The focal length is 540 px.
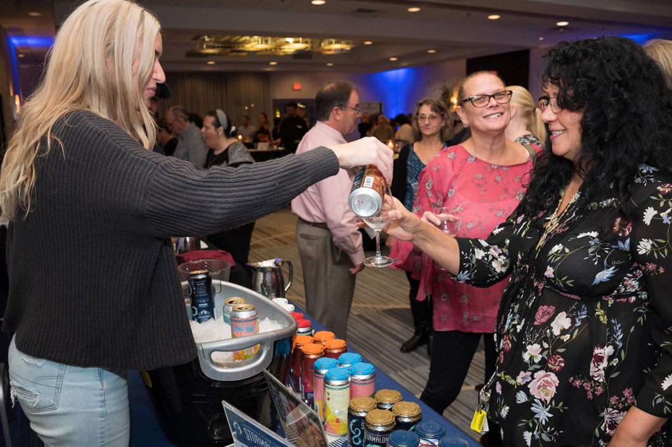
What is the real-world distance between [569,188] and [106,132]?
117cm

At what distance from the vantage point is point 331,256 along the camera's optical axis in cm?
322

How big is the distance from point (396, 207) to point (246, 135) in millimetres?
13249

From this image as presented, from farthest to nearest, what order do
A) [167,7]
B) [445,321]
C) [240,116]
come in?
[240,116] → [167,7] → [445,321]

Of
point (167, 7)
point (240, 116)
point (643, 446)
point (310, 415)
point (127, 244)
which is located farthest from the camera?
point (240, 116)

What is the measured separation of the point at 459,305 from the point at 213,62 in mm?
13417

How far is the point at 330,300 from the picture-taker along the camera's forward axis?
128 inches

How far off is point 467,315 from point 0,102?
26.1ft

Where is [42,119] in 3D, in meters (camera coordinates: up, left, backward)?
(0.19, 0.55, -0.99)

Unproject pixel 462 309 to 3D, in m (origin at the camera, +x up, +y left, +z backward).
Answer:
(-0.35, -0.52, -2.21)

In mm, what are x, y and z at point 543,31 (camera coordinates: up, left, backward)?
(3828, -4150, -10942)

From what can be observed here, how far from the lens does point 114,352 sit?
1.03 m

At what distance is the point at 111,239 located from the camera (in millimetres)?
975

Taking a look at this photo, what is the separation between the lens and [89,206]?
94 centimetres

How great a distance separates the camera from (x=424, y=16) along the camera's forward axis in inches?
361

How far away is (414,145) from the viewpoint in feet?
13.4

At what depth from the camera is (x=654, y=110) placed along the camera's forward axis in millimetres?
1213

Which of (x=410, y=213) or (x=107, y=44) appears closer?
(x=107, y=44)

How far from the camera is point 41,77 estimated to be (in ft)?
4.08

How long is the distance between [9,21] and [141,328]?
851cm

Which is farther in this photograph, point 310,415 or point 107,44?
point 107,44

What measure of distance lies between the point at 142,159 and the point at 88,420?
22.5 inches
